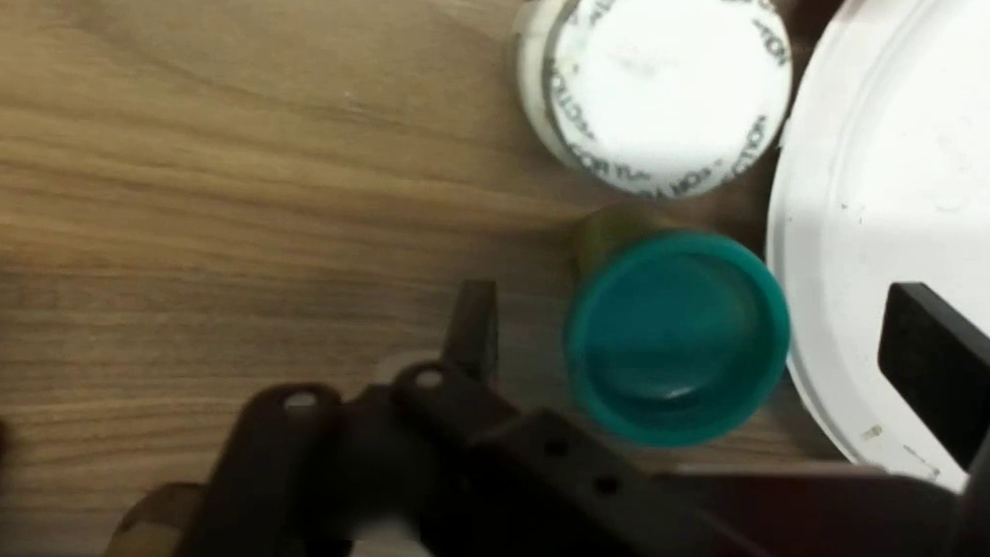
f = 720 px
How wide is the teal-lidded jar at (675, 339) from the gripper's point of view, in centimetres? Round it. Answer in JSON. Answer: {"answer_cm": 5}
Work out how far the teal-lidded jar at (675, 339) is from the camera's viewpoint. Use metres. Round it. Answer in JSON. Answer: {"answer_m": 0.16}
